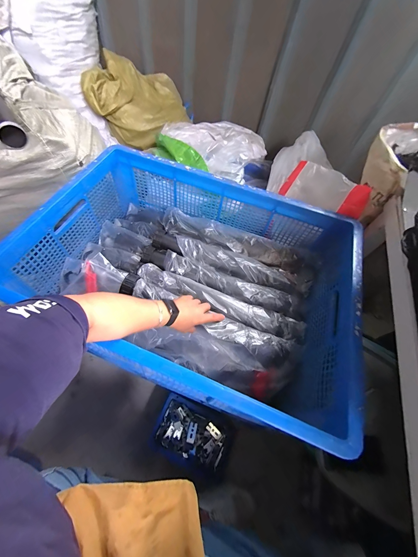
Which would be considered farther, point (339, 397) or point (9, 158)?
point (9, 158)

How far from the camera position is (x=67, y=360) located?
272 mm

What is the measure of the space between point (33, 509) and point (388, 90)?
145.2 cm

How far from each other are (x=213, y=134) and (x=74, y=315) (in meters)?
1.02

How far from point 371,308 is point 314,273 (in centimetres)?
53.6

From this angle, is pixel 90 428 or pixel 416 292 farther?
pixel 90 428

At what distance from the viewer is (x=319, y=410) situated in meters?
0.49

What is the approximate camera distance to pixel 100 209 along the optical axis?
2.466 ft

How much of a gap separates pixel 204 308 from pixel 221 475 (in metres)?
0.54

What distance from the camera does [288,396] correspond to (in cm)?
62.1

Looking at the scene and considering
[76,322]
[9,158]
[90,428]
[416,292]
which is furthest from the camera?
[90,428]

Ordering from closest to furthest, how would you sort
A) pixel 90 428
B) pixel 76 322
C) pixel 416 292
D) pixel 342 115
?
pixel 76 322, pixel 416 292, pixel 90 428, pixel 342 115

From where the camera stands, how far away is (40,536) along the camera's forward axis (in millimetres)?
187

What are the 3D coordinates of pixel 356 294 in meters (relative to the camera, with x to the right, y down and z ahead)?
(0.327, 0.032, 0.538)

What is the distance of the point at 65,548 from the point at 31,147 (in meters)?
0.74

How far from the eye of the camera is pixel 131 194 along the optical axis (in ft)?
2.78

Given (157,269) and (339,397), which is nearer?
(339,397)

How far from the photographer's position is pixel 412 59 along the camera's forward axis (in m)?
0.83

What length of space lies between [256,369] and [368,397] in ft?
1.22

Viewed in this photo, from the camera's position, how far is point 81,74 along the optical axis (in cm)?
94.6

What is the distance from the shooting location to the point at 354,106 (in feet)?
3.27

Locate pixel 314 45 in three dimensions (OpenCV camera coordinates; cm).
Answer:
(41.7, -93.8, 90.6)

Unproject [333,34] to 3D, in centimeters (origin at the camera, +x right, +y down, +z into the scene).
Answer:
(47.3, -94.2, 87.1)
